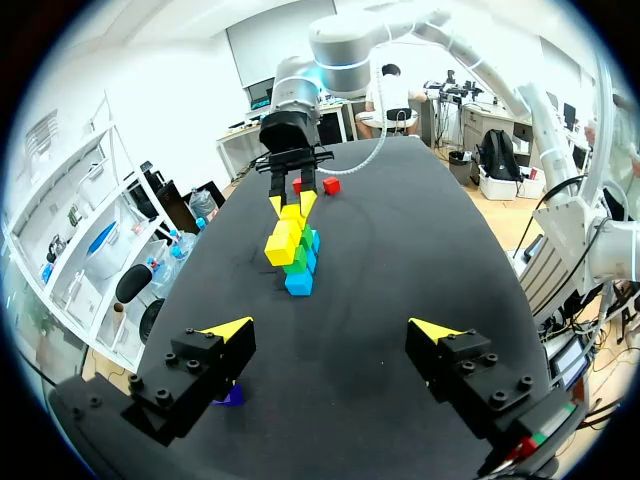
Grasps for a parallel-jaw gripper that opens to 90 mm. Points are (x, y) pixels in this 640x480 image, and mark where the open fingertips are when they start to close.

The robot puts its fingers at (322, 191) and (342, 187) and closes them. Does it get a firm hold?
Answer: Yes

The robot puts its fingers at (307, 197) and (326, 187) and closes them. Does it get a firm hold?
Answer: No

